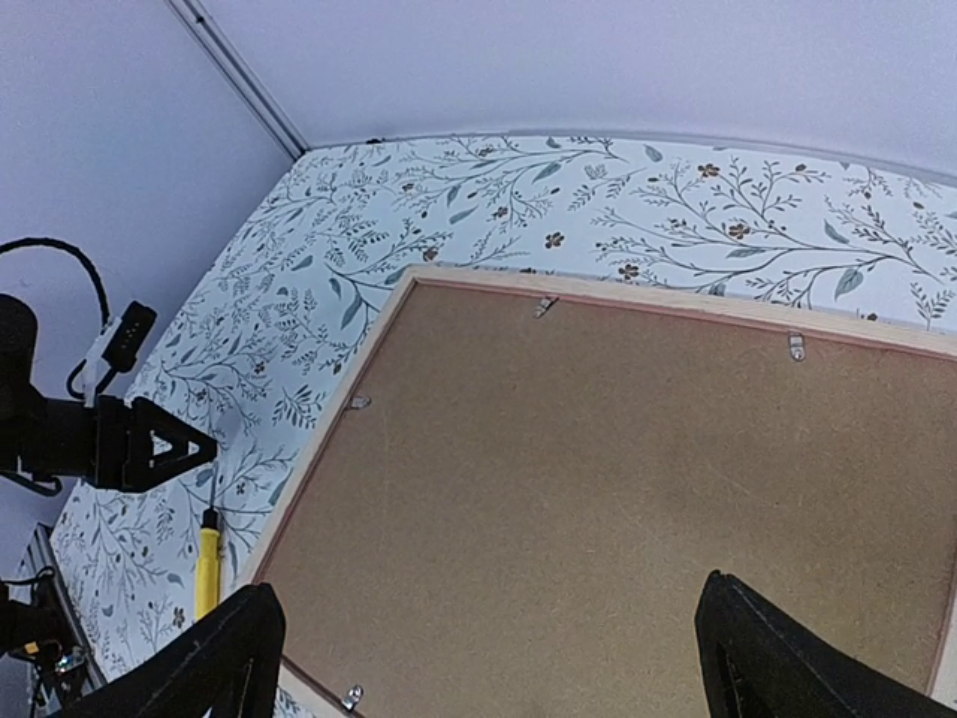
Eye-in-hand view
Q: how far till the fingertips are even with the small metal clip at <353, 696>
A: 8.0 centimetres.
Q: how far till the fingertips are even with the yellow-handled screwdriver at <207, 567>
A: 18.1 centimetres.
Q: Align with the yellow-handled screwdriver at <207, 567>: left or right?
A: Left.
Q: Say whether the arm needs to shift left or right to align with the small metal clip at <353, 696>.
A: Left.
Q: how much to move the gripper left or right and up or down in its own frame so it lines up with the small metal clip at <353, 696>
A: 7.7 centimetres left and 20.4 centimetres down.
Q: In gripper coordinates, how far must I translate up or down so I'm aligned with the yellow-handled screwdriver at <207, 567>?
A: 21.5 centimetres down.
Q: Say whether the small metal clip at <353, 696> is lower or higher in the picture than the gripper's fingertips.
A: Lower.
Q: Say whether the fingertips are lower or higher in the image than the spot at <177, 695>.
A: Higher.
